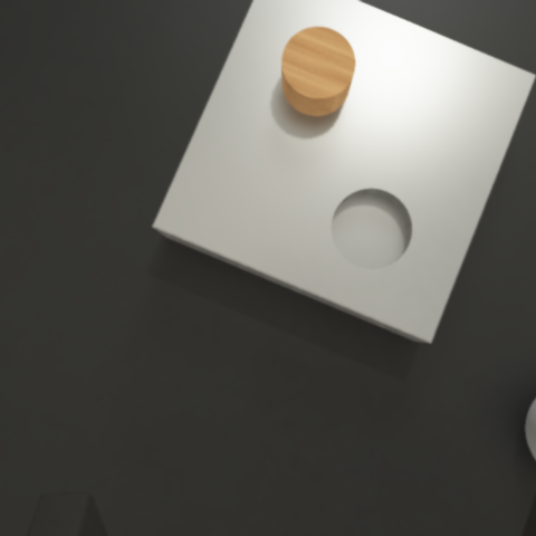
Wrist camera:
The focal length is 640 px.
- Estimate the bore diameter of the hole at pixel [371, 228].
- 2.6cm.
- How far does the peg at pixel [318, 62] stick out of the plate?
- 1.6cm.
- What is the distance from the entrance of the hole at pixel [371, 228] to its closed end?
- 0.8cm.
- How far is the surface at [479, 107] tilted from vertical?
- 90 deg.
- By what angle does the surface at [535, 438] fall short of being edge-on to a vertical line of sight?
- 4 deg.
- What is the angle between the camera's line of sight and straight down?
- 5 deg.
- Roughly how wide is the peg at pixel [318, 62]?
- 2.2cm.
